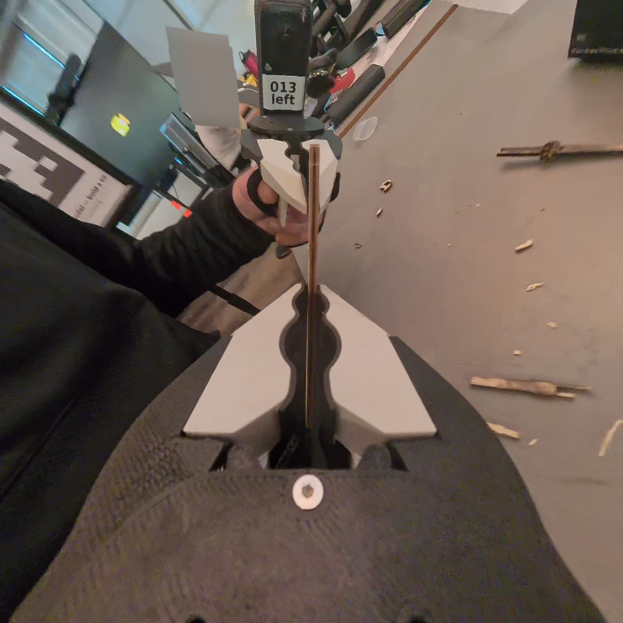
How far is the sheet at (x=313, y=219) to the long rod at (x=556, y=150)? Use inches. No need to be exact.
Best guess: 9 inches.

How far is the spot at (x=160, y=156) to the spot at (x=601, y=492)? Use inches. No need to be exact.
Best guess: 155 inches.

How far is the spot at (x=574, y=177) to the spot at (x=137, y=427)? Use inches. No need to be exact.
Best guess: 12 inches.

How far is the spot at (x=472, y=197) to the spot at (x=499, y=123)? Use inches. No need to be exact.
Best guess: 4 inches.

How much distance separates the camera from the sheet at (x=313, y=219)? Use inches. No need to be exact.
The depth is 5 inches.

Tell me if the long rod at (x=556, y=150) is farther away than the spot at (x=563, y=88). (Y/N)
N.

